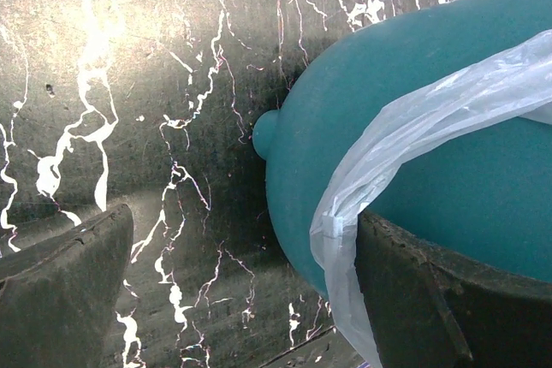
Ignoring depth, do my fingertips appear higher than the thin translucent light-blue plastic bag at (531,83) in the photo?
No
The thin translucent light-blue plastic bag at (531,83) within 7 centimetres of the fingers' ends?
No
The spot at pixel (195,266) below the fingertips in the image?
Yes
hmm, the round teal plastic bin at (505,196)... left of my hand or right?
right
